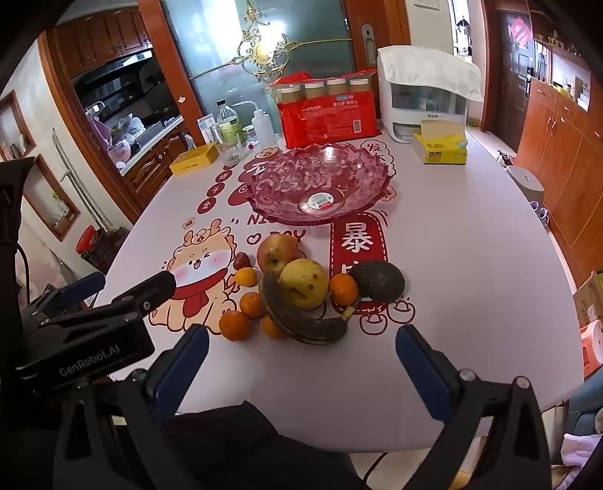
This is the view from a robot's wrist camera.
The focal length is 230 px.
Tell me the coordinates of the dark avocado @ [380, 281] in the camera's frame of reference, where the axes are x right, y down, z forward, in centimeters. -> [10.1, 2.9, 28.7]
